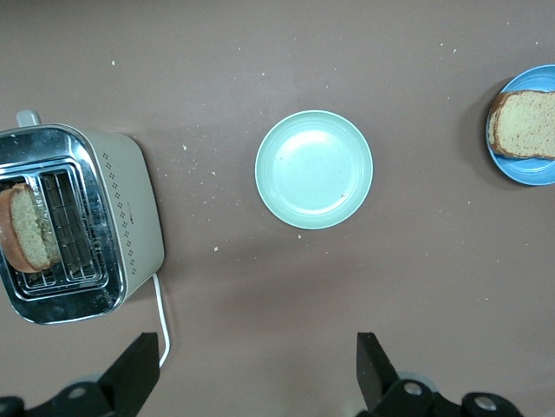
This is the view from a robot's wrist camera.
If the gripper's fingertips can go 21 cm, is the blue plate at pixel (x=313, y=167) too far away to reach in a straight line? Return JSON.
Answer: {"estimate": true}
Going by the image alone, is the toaster on the right or the left of the blue plate at pixel (x=313, y=167)? Return JSON.
Answer: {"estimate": "left"}
In which vertical direction, as seen in the image, should the gripper move to get farther from the toaster? Return JSON.
Answer: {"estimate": "down"}
